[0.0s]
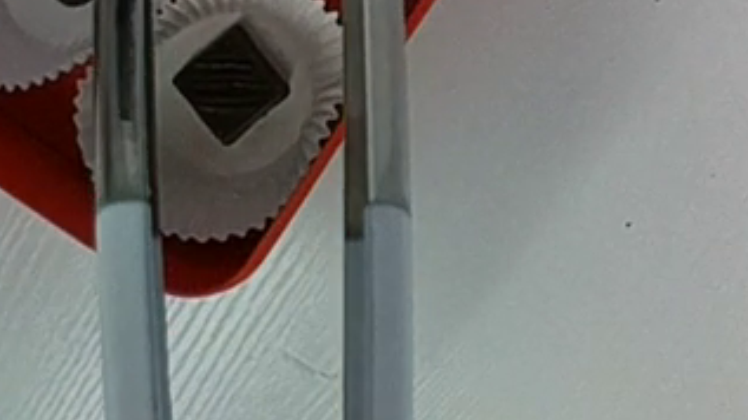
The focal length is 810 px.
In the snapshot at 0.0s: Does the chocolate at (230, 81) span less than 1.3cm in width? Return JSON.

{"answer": false}

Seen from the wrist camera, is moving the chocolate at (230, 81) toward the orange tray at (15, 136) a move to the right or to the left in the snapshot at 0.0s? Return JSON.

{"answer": "left"}

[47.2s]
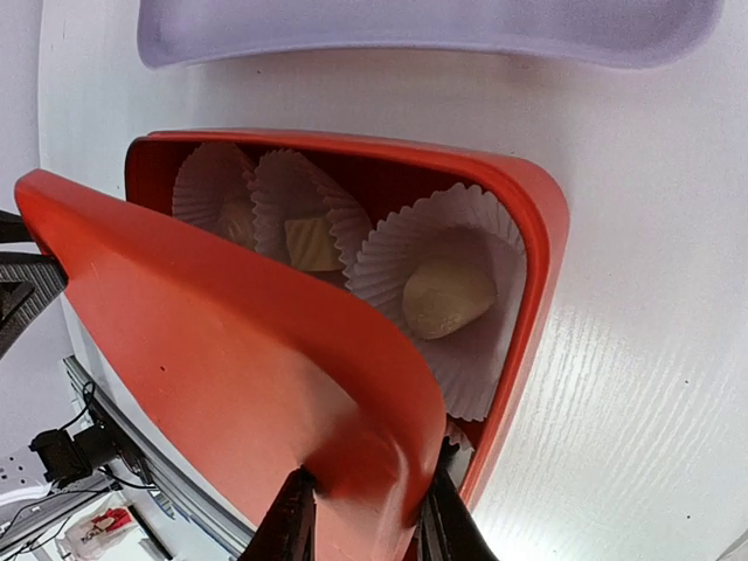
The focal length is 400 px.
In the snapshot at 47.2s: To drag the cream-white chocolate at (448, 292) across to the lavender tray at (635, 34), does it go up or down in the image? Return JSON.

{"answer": "up"}

